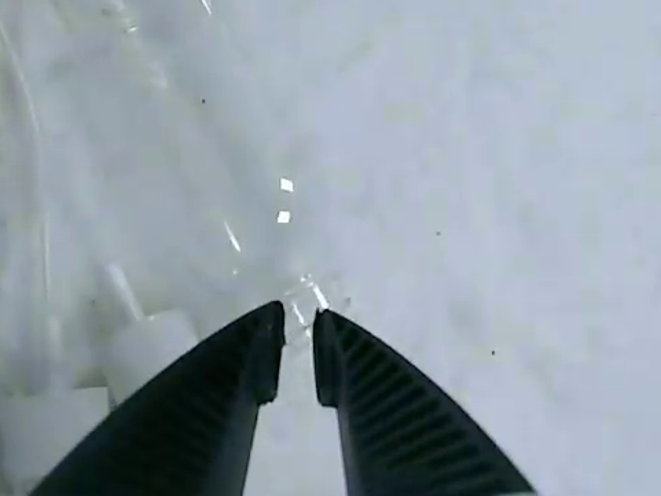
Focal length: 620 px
I need to know which is nearer the camera, the surface at [314, 406] or the surface at [470, 30]. surface at [314, 406]
How far does the camera sit from the surface at [245, 341], in centimeters? Round it. Just the number. 12
How far apart are the surface at [470, 30] and the surface at [22, 127] in real space, point to point, in centimeters? Round it. Just the number. 15
How far is the surface at [382, 158] from me, looking through this camera, in centimeters? Round it. Just the number. 19
how far is the surface at [245, 341] from the surface at [430, 166] in real life
Report lengths in centimeters. Round it. Just the number. 10
What's the camera's distance to the surface at [256, 143], in centimeters? Round it. Just the number. 19
